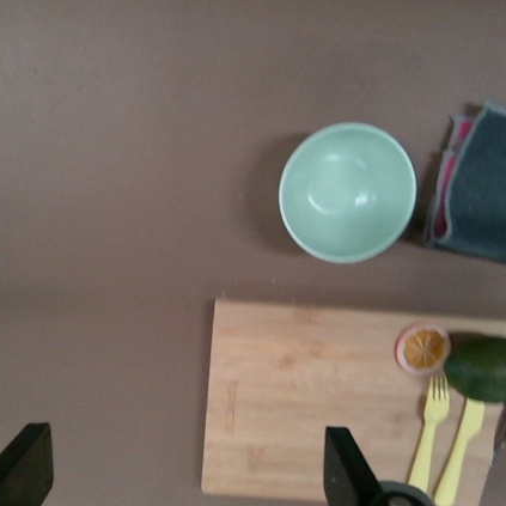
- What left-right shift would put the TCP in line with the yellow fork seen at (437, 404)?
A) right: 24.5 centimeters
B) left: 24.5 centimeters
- A) right: 24.5 centimeters
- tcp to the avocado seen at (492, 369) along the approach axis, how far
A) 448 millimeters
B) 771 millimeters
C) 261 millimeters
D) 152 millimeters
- C) 261 millimeters
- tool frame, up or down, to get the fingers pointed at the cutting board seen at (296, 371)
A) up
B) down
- B) down
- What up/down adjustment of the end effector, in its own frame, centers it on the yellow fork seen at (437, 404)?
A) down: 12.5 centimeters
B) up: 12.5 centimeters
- A) down: 12.5 centimeters
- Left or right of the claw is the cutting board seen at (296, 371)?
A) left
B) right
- B) right
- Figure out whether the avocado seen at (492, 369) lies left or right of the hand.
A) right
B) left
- A) right
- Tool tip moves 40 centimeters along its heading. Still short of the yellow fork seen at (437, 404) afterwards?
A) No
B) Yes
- A) No
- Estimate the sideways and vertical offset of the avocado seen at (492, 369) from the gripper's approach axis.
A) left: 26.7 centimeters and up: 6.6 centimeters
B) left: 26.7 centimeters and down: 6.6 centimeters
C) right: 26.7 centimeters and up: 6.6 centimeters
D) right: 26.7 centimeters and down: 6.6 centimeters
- D) right: 26.7 centimeters and down: 6.6 centimeters
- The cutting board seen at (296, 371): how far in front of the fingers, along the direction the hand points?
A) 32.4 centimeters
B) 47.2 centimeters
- A) 32.4 centimeters
